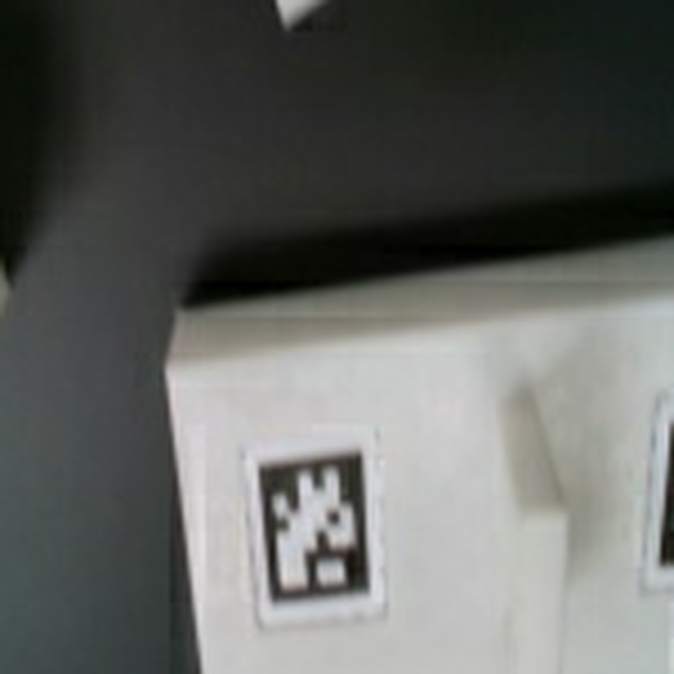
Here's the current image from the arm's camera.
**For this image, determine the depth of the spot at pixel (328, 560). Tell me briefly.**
That's 138 mm.

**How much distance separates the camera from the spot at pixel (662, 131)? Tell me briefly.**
130 mm, roughly.

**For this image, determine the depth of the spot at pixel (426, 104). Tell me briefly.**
127 mm.

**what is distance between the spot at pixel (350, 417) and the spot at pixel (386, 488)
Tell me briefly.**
Looks like 11 mm.

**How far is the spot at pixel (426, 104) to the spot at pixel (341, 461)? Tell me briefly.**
approx 40 mm

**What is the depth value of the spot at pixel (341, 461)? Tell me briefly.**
About 133 mm.

